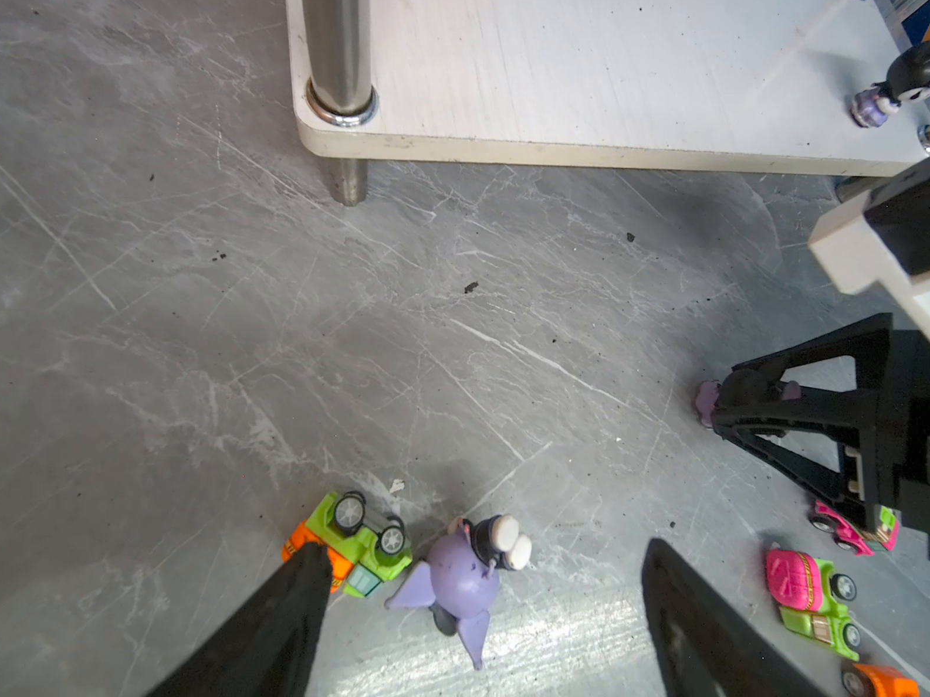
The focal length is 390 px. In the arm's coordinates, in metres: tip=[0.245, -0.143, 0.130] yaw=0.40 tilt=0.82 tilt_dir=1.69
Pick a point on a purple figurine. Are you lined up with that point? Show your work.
Purple figurine: pixel (450, 583)
Where the gripper would land if lowered vertically: (413, 518)
Offset right in the picture ≈ 0.014 m
Offset up in the picture ≈ -0.023 m
Picture right, in the arm's axes = (cos(yaw), sin(yaw)) = (cos(0.40), sin(0.40)) = (0.921, 0.389)
Picture up, in the arm's axes = (-sin(yaw), cos(yaw)) = (-0.389, 0.921)
Move = offset right × picture right + offset up × picture up = 0.014 × (0.921, 0.389) + (-0.023) × (-0.389, 0.921) = (0.022, -0.016) m
Target = tip + move = (0.245, -0.143) + (0.022, -0.016) = (0.267, -0.159) m
Length of the move = √(0.022² + (-0.016)²) = 0.027 m
Lined up (within 0.02 m)? 0.027 ≥ 0.02, so no
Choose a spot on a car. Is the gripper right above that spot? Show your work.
Car: pixel (368, 544)
Where the gripper would land if lowered vertically: (413, 518)
Offset right in the picture ≈ -0.022 m
Offset up in the picture ≈ -0.007 m
Picture right, in the arm's axes = (cos(yaw), sin(yaw)) = (cos(0.40), sin(0.40)) = (0.921, 0.389)
Picture up, in the arm's axes = (-sin(yaw), cos(yaw)) = (-0.389, 0.921)
Move = offset right × picture right + offset up × picture up = -0.022 × (0.921, 0.389) + (-0.007) × (-0.389, 0.921) = (-0.018, -0.015) m
Target = tip + move = (0.245, -0.143) + (-0.018, -0.015) = (0.227, -0.158) m
Length of the move = √((-0.018)² + (-0.015)²) = 0.023 m
Lined up (within 0.02 m)? 0.023 ≥ 0.02, so no
